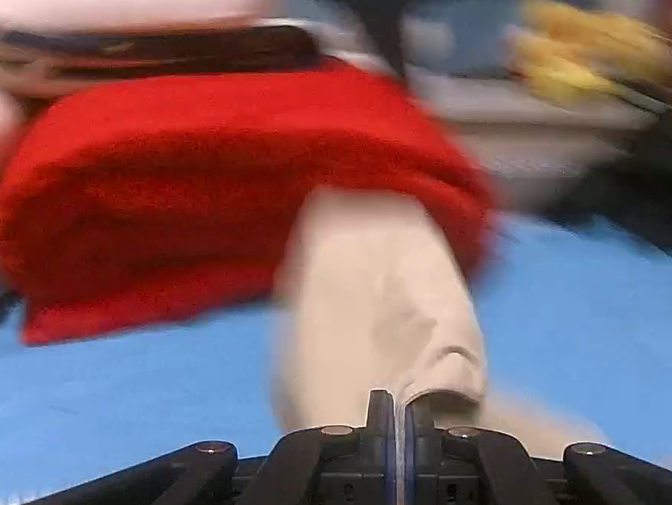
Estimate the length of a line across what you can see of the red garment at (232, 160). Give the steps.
Actual size ≈ 24.1 cm
Edge pixels: (218, 75), (256, 297)
Apparent size = √((256 - 218)² + (297 - 75)²) = 225 px
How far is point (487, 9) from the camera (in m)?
1.667
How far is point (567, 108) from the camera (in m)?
1.185
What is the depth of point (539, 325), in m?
0.603
